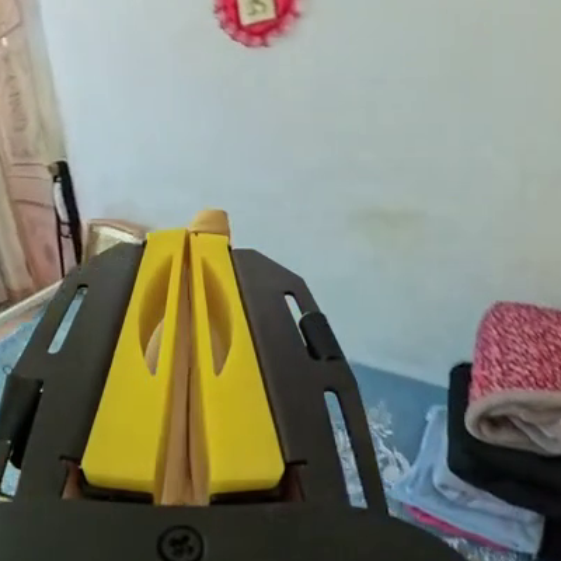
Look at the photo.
> Can you measure point x=89, y=204 to point x=194, y=46?
a: 426 centimetres b: 204 centimetres c: 98 centimetres d: 888 centimetres
c: 98 centimetres
> Tell me the distance between point x=328, y=143 and point x=382, y=44.
a: 287 centimetres b: 68 centimetres c: 139 centimetres d: 33 centimetres
d: 33 centimetres
> I want the depth gap: how far behind point x=194, y=46 is point x=89, y=204?
a: 58 centimetres b: 115 centimetres c: 29 centimetres
a: 58 centimetres
> Work out how far point x=328, y=143 is from the camera's viewpoint.
a: 114 centimetres b: 62 centimetres
a: 114 centimetres
> point x=418, y=306 or point x=9, y=45 nearer to camera
a: point x=9, y=45 b: point x=418, y=306
b: point x=418, y=306
> How far off is point x=211, y=152 from whoever took this picture?
a: 38 centimetres b: 132 centimetres c: 71 centimetres
b: 132 centimetres
> If I'm looking through this camera, how far away is point x=382, y=44?
a: 301 centimetres b: 53 centimetres c: 169 centimetres d: 95 centimetres
d: 95 centimetres
